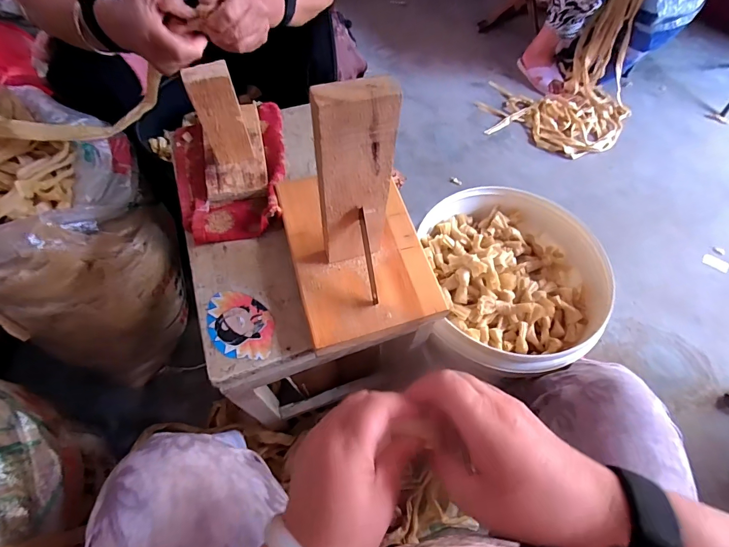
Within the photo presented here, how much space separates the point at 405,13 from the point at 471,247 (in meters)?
1.211

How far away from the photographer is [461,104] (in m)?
1.249

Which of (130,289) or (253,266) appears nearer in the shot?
(253,266)

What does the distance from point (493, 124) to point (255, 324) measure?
3.464 ft

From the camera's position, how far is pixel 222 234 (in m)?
0.436

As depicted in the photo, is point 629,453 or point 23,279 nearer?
point 629,453

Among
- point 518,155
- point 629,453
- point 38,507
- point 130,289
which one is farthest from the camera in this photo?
point 518,155

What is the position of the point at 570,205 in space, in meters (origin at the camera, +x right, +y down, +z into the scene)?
(0.561, -0.185, 1.027)

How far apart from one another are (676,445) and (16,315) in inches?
32.54

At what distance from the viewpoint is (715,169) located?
1.093m

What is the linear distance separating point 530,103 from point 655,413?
1.110m

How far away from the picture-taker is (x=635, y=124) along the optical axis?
116.5 cm

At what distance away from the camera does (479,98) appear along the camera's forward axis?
1.249 m

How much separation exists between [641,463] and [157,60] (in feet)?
2.173

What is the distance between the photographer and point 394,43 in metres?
1.358

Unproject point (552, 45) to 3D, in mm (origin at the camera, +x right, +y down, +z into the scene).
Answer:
(600, -727, 1213)

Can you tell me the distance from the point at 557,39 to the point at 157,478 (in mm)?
1486

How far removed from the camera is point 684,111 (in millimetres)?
1212

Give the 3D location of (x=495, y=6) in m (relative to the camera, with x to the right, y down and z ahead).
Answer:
(0.478, -0.972, 1.387)

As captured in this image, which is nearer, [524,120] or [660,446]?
[660,446]

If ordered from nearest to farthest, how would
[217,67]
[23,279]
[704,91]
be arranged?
[217,67]
[23,279]
[704,91]

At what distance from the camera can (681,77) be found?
50.62 inches

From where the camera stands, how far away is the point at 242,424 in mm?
693
